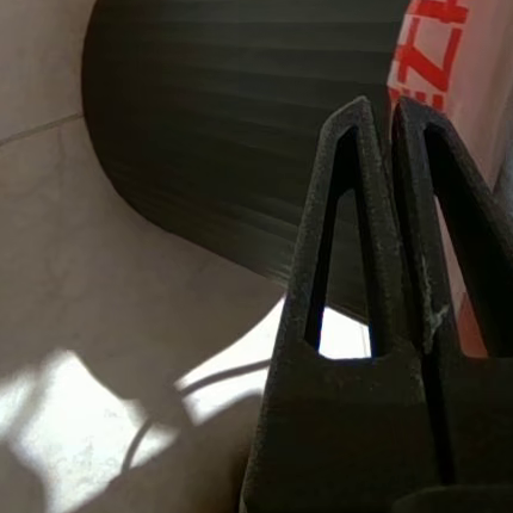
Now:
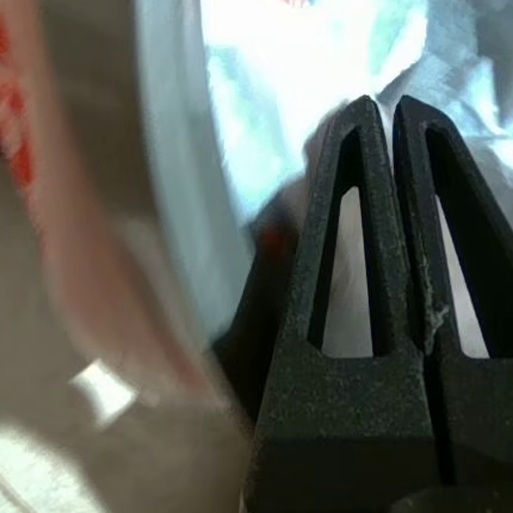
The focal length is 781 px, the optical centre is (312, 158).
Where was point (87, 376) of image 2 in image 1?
[55, 470]
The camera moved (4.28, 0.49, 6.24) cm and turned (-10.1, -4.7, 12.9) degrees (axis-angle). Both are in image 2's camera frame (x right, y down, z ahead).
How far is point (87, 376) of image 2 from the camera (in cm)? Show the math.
Match in image 1: (55, 470)
Lens distortion: small
With the camera's turn undone = (55, 470) rotated by (10.1, 4.7, -12.9) degrees = (191, 354)
Disparity in x = 191 - 87 = 104 px
Pixels from centre = 191 - 312 = -121 px
Depth = (focal length * move right - pixels from centre * move ahead) / disparity = (781 * 4.28 - (-121) * 6.24) / 104 = (3342.68 - (-755.04)) / 104 = 4097.72 / 104 = 39.4 cm
